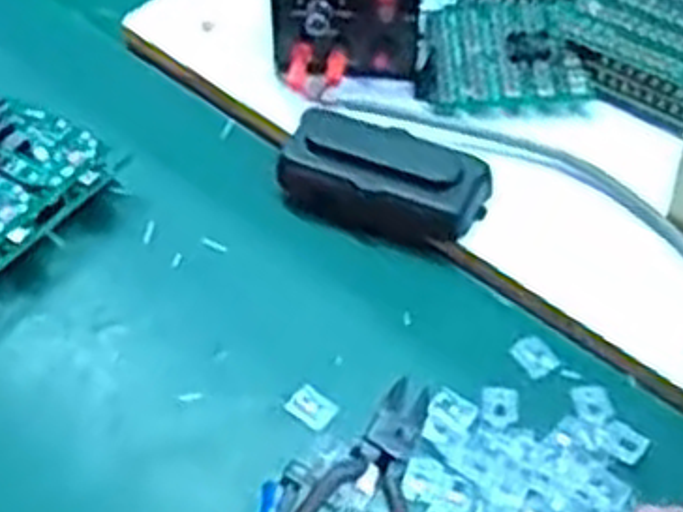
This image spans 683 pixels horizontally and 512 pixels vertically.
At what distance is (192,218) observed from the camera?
64.6 cm

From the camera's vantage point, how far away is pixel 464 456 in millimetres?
547

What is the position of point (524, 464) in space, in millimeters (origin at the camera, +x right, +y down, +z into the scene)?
(80, 91, 543)

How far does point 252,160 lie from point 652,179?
214 mm

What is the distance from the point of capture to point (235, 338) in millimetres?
600

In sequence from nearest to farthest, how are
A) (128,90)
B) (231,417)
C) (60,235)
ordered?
(231,417)
(60,235)
(128,90)

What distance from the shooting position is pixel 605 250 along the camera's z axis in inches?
24.30

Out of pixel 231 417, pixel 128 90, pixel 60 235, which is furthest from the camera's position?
pixel 128 90

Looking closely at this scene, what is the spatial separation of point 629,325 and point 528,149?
0.121 metres

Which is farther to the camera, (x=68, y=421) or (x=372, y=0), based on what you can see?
(x=372, y=0)

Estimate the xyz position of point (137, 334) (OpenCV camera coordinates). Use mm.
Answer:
(-99, 38, 606)

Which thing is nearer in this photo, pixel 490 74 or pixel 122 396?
pixel 122 396

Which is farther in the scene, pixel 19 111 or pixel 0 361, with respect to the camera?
pixel 19 111

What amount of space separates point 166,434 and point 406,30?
25.6cm

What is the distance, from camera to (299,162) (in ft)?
2.087

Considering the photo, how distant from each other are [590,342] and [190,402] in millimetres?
192

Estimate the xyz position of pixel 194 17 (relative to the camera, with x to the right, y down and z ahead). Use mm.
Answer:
(-88, -142, 737)

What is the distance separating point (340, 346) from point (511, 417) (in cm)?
8.8

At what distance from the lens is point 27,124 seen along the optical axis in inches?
26.47

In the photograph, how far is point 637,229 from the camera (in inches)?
24.52

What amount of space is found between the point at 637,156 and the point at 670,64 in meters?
0.058

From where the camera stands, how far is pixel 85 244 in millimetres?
639

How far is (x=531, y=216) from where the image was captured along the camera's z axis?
63.1 centimetres
